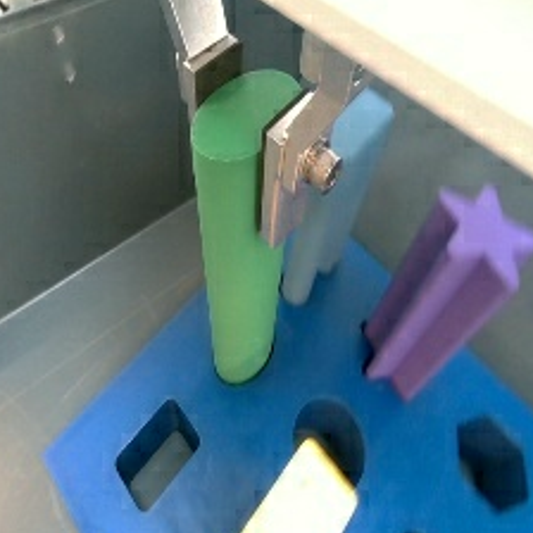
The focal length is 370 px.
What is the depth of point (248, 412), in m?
0.226
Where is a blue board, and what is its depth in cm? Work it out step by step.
Location: (415, 481)
Edge pixels: (91, 404), (522, 404)
Size in pixels = 522 - 91 = 431 px
Real size ≈ 27.1 cm
Distance from the camera = focal length × real size / size in pixels = 370 × 27.1 / 431 = 23.3 cm
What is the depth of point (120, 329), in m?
0.299
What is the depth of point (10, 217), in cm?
27.6
